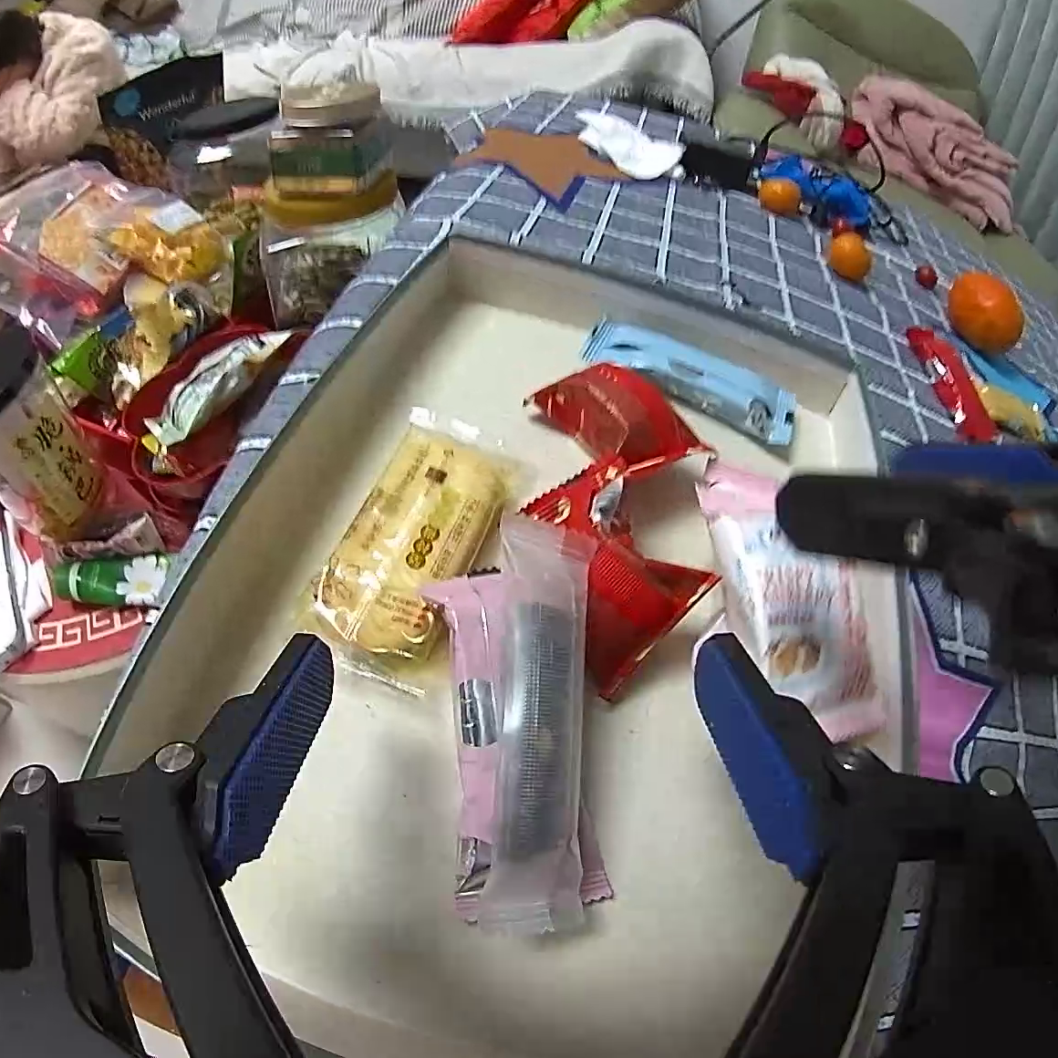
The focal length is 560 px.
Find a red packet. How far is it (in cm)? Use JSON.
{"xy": [605, 405], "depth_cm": 18.9}
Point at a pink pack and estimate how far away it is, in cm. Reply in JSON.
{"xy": [792, 606], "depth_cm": 14.1}
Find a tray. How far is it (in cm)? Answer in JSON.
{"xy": [367, 957], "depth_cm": 10.4}
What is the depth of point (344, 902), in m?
0.112
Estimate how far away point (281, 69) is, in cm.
100.5
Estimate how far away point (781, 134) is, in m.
0.828
